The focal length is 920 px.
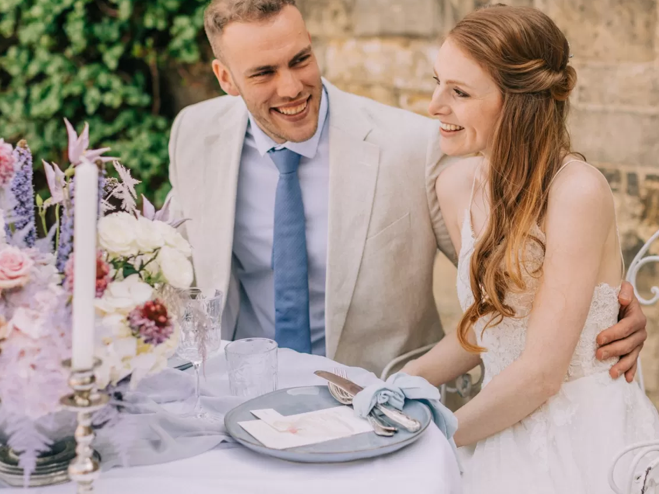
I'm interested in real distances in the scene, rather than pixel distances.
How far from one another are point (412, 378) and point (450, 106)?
0.75 metres

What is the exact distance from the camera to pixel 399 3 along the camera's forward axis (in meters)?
3.82

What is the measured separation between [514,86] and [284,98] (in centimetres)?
76

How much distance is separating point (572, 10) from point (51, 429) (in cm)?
263

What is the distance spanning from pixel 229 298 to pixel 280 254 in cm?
25

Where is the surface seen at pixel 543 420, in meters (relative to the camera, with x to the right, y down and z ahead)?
(0.49, 0.40, 2.11)

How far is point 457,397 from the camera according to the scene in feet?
9.59

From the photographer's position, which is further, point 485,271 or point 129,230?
point 485,271

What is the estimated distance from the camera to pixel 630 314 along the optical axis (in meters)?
2.21

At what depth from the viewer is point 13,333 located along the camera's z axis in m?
1.35

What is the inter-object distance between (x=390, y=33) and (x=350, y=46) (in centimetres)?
21

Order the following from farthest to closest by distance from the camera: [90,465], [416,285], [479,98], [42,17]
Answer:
[42,17]
[416,285]
[479,98]
[90,465]

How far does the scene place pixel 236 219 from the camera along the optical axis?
9.13 ft

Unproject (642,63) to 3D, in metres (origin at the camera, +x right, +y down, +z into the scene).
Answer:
(1.11, -0.65, 3.26)

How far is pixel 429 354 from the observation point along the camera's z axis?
241cm

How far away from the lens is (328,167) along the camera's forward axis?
2.72 meters

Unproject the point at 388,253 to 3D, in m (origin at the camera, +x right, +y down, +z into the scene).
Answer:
(0.17, 0.02, 2.61)

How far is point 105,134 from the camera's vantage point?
4471 mm

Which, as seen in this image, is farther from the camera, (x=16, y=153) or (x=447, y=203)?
(x=447, y=203)

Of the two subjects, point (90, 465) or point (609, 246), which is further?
point (609, 246)

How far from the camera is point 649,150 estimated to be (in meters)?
3.31

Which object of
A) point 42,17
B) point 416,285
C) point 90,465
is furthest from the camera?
point 42,17

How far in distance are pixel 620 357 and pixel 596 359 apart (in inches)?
2.6
